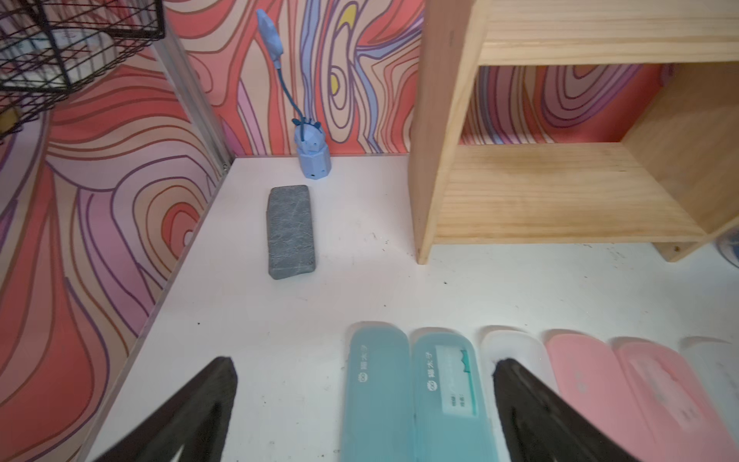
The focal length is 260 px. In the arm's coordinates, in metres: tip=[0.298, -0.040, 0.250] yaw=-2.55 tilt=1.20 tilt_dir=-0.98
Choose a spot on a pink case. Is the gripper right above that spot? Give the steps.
Pink case: at (673, 420)
Spot straight below the gripper: (373, 436)
Offset right in the picture ~ 0.319 m
Offset up in the picture ~ 0.011 m
Picture right, in the arm's axes = (cos(yaw), sin(yaw)) = (cos(-2.55), sin(-2.55)) = (-0.830, -0.558)
Picture up, in the arm's axes = (-sin(yaw), cos(yaw)) = (0.558, -0.830)
Move = offset right * picture right + offset up * picture up = 0.319 * (-0.830, -0.558) + 0.011 * (0.558, -0.830) = (-0.259, -0.187) m
New position = tip + move = (0.298, -0.040) + (-0.259, -0.187) = (0.039, -0.227) m
Distance to move = sqrt((-0.259)**2 + (-0.187)**2) = 0.319 m
Lined up (within 0.02 m)? 0.319 >= 0.02, so no
